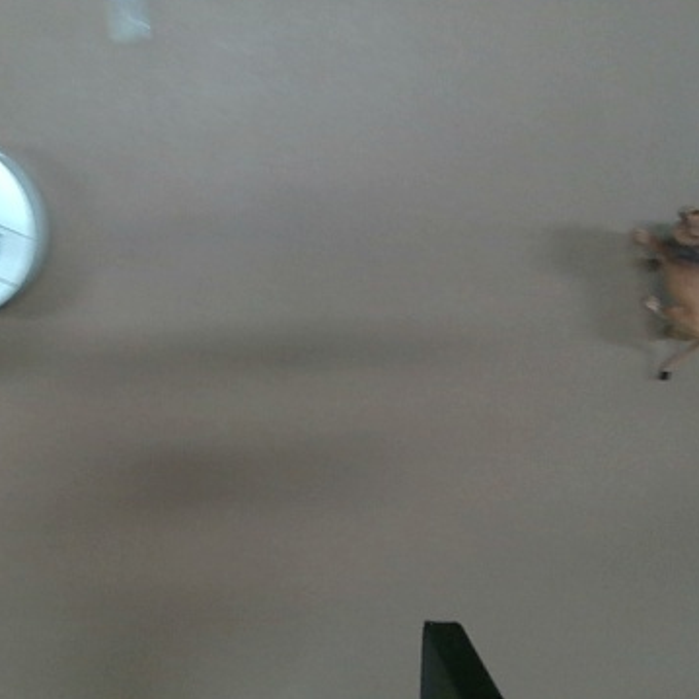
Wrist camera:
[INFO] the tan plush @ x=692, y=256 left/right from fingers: 29.2 cm right.
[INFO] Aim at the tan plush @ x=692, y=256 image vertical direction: Up.
